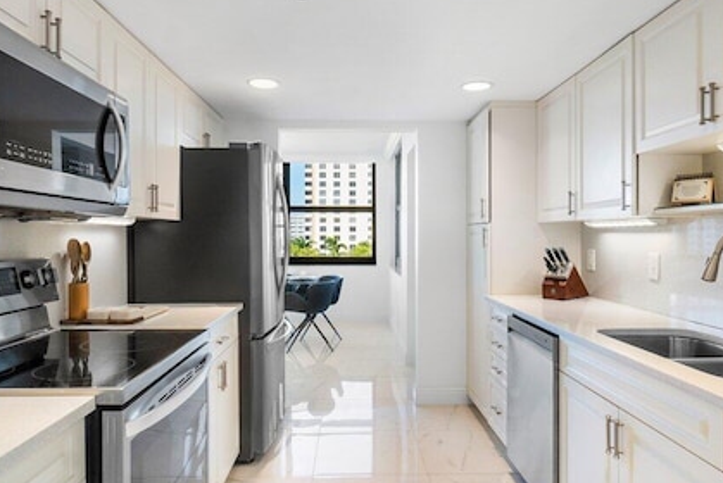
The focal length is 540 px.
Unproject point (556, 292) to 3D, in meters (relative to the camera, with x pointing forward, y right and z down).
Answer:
(3.18, 1.15, 0.30)

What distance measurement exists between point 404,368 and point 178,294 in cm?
284

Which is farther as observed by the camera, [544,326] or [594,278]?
[594,278]

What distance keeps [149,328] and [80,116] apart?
2.85 ft

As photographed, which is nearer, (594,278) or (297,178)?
(594,278)

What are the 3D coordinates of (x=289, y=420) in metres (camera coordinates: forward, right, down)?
(3.71, -0.50, 1.23)

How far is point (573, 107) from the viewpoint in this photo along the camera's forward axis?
296 cm

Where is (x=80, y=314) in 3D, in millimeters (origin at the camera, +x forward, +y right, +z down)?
(2301, -1190, 312)

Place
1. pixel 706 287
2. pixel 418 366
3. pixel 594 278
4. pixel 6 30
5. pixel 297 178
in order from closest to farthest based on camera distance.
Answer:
pixel 6 30 < pixel 706 287 < pixel 594 278 < pixel 418 366 < pixel 297 178

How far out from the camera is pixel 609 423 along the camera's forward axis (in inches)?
71.3

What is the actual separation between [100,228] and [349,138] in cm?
414

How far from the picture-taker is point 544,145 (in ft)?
11.2

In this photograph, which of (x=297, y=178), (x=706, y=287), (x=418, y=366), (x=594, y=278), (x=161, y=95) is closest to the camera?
(x=706, y=287)

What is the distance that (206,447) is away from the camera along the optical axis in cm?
211

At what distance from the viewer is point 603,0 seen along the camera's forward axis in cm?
204

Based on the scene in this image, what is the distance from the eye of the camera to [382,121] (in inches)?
159

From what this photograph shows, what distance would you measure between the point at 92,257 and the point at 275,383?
1221mm

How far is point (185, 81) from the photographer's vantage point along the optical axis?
3.11 m

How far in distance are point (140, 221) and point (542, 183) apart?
7.87ft

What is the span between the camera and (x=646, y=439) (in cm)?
161

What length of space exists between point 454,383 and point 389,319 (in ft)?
13.1

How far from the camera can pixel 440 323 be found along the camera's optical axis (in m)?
4.03

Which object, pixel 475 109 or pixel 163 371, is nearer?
pixel 163 371
